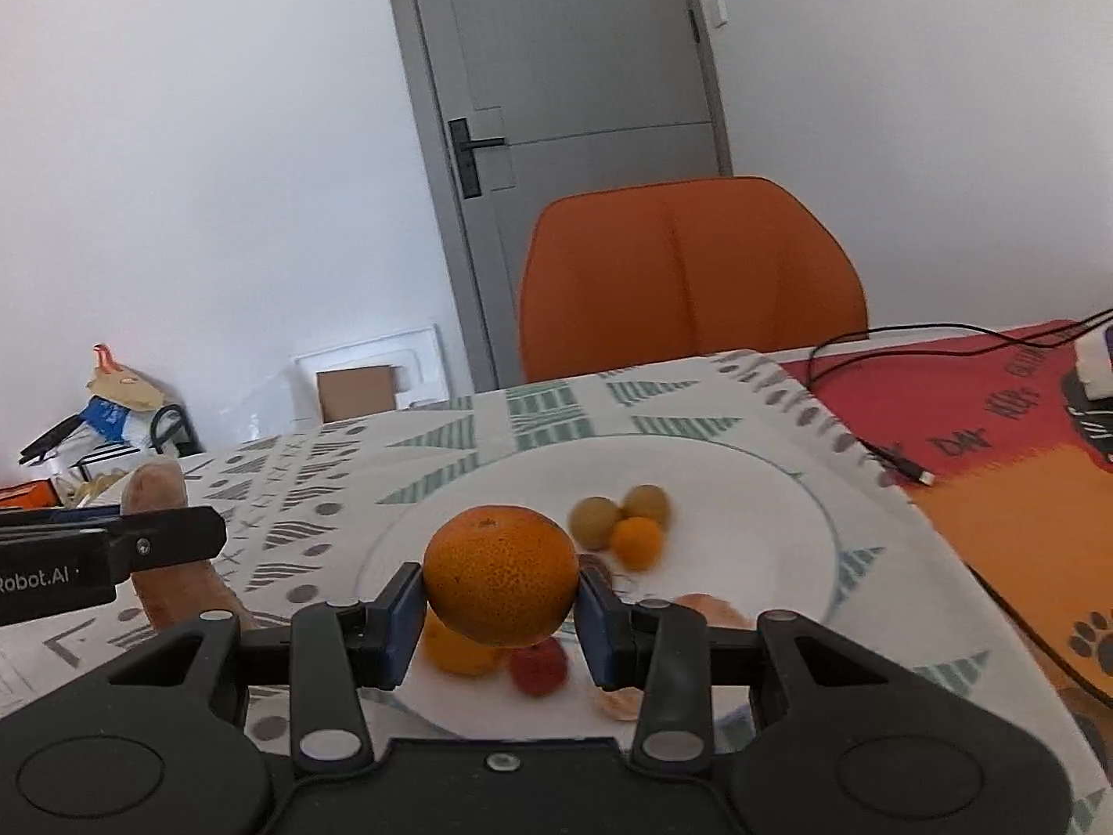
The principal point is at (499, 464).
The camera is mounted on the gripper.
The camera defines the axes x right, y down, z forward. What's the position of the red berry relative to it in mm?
[14, 84, 203]

